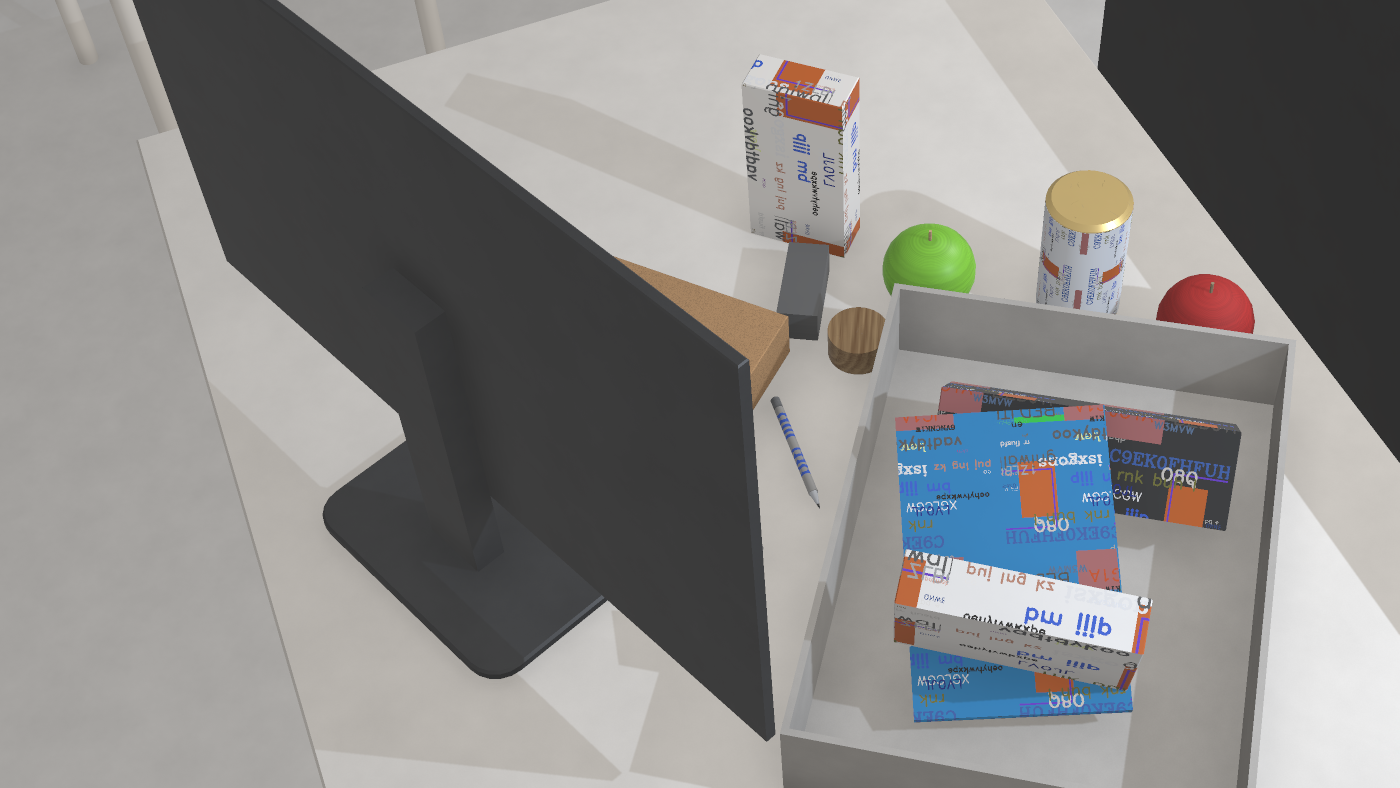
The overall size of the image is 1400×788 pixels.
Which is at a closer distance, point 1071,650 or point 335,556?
point 1071,650

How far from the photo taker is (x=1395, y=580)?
56.81 inches

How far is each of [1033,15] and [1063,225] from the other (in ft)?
1.293

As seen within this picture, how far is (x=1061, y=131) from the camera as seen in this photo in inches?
68.87

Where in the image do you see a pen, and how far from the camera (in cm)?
(795, 449), 154.2 cm

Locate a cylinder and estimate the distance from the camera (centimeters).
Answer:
[855, 339], 158.3 centimeters

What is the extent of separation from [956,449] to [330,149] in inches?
18.81

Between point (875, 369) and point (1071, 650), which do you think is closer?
point (1071, 650)

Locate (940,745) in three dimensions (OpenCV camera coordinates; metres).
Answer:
(0.164, 0.240, 1.380)

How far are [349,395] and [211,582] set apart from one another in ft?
2.621

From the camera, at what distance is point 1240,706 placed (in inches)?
54.49

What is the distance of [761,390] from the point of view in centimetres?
157.9

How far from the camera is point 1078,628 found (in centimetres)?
128.2

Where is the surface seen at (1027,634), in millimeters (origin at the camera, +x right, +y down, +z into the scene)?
(209, 154, 1291)

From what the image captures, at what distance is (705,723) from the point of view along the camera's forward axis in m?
1.406

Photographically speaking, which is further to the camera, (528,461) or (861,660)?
(861,660)

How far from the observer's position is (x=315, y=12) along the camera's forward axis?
116.33 inches

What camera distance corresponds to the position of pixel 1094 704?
135.7 centimetres

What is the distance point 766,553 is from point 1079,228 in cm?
33.8
